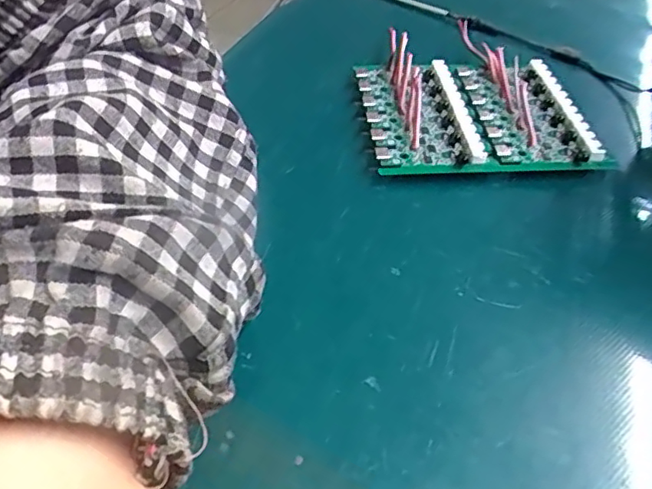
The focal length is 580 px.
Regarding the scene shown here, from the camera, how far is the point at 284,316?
0.237 m

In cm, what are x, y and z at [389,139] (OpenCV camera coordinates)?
(3.4, -5.7, 31.4)

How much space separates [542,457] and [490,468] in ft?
0.064

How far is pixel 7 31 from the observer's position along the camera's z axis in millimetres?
221

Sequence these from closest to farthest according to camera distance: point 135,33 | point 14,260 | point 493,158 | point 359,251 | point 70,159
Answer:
point 14,260 < point 70,159 < point 135,33 < point 359,251 < point 493,158

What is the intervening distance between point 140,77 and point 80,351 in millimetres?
133

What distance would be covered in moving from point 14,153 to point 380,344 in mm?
145

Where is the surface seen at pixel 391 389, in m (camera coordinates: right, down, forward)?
(0.024, 0.054, 0.215)

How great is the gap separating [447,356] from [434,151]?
12.5 centimetres

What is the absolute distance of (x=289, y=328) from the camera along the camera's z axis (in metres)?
0.234

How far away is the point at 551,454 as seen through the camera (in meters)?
0.200

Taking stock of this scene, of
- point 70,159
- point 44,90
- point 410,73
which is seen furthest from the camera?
point 410,73

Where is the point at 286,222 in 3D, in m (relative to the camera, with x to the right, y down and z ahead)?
(-0.019, -0.010, 0.273)

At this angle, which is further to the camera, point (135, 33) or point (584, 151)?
point (584, 151)

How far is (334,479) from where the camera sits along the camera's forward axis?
0.190m

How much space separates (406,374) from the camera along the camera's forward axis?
22.0 centimetres

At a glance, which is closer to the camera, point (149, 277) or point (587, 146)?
point (149, 277)

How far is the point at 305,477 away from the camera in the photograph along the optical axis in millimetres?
191

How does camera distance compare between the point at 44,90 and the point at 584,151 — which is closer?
the point at 44,90

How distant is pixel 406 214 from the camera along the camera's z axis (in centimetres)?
28.5

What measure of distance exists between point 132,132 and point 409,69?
20.0 cm

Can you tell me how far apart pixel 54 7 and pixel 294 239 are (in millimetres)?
136

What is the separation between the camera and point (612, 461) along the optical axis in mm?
194
